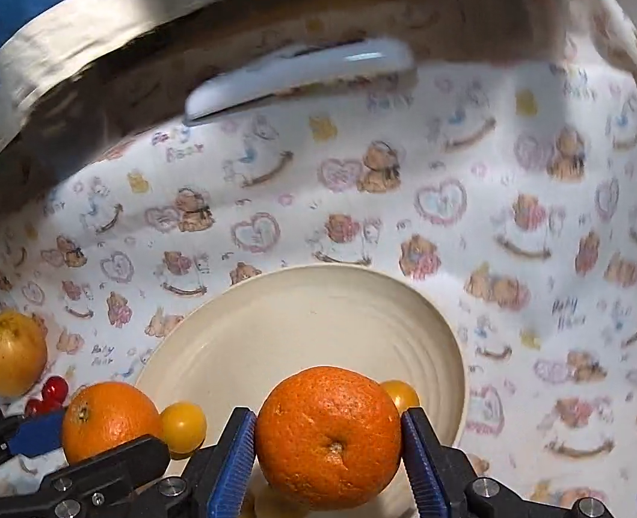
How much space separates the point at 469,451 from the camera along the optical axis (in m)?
0.148

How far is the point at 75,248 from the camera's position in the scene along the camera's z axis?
27.1cm

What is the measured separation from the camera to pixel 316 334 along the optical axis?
0.231 m

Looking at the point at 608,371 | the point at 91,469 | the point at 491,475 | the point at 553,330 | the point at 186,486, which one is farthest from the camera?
the point at 553,330

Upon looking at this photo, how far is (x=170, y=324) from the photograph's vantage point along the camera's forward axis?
0.288 m

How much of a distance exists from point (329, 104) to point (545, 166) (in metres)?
0.144

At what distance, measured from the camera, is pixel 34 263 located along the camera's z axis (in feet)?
0.919

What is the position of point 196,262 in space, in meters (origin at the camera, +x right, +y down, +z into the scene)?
(-0.095, 0.000, 0.279)

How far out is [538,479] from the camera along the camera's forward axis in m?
0.133

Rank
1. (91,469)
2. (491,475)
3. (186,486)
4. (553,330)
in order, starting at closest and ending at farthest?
(186,486) → (91,469) → (491,475) → (553,330)

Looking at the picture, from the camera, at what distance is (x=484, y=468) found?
5.47 inches

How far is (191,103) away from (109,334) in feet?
0.718

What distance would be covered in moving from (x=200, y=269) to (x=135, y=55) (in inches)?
9.57

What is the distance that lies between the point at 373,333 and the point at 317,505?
0.439 ft

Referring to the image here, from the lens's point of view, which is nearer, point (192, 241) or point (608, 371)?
point (608, 371)

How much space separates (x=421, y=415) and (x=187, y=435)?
0.430ft

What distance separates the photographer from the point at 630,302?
0.220 m

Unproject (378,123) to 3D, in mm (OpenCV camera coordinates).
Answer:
(35, -83, 213)

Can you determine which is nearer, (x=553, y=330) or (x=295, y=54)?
(x=295, y=54)

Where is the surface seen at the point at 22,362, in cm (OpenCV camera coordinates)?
(-27.8, 8.1, 25.2)

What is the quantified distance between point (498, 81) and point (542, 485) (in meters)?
0.229

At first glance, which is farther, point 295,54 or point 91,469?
point 295,54

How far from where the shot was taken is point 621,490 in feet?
0.362
